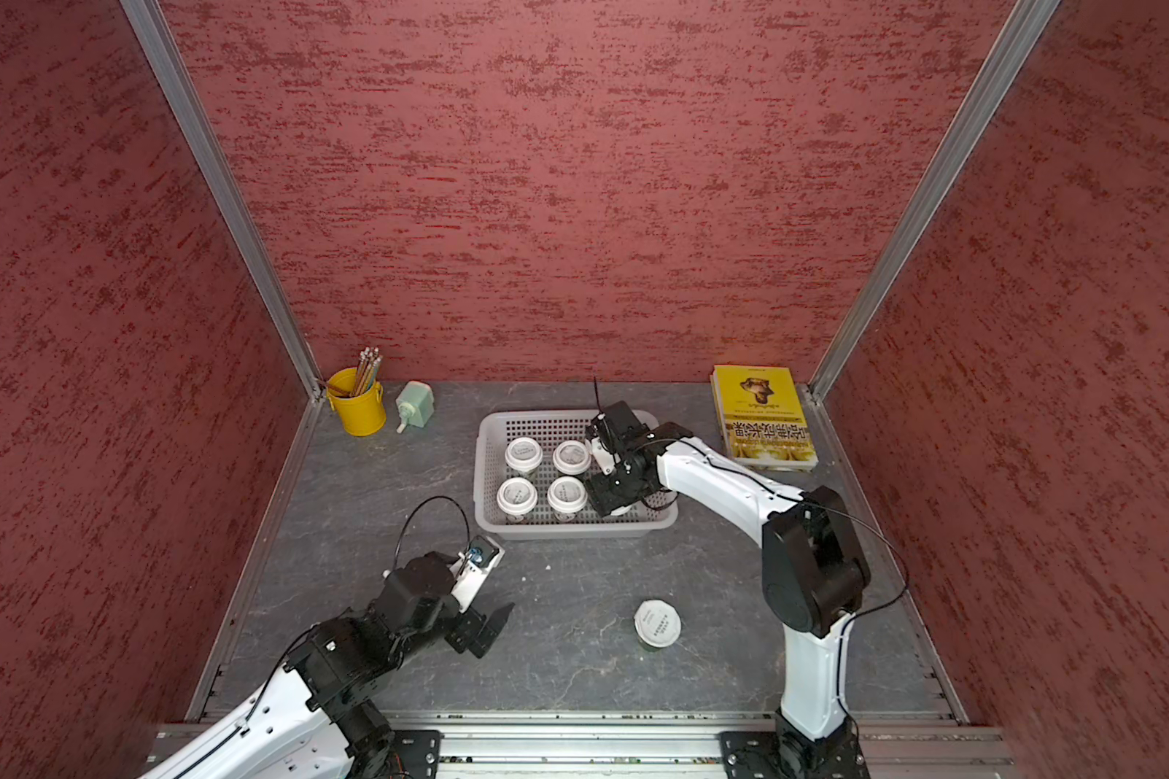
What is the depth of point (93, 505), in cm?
65.6
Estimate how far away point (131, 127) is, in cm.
71.9
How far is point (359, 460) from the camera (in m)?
1.09
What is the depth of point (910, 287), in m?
0.97
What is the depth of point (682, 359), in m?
1.22
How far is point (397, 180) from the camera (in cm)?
90.0
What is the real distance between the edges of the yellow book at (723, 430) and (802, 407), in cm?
19.1
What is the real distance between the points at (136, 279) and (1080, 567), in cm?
129.2
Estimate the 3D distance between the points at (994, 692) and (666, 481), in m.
0.62
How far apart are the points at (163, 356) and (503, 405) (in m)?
0.63
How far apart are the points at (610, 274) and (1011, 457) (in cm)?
70.2
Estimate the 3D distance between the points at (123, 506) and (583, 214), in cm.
82.7
